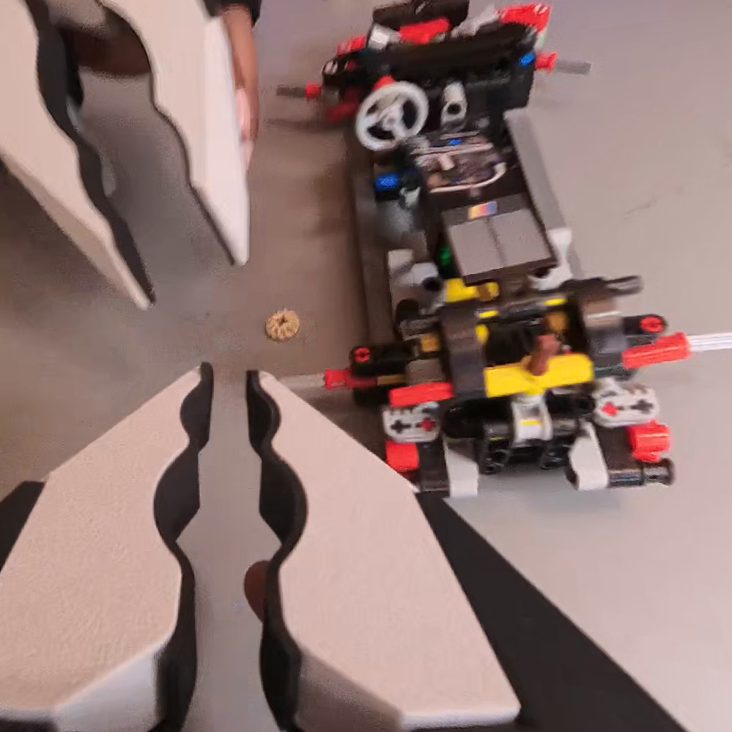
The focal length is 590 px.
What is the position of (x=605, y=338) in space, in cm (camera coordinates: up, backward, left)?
(0.5, -15.9, -5.3)

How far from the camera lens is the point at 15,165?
6.51 inches

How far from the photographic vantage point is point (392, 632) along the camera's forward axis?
0.234 ft

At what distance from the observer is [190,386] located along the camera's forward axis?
0.384 ft

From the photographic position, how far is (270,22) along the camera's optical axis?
1.159 ft

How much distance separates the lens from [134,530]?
0.079 metres

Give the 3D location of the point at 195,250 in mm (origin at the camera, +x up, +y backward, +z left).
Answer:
(50, -253, 77)

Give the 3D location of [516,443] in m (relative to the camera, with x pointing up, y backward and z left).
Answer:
(-0.022, -0.167, -0.036)

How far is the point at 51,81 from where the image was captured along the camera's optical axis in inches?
6.70

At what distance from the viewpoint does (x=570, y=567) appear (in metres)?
0.178

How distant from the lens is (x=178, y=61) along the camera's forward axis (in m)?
0.166

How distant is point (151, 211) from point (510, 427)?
0.637 feet

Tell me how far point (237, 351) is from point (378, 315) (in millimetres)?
54

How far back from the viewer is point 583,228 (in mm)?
252
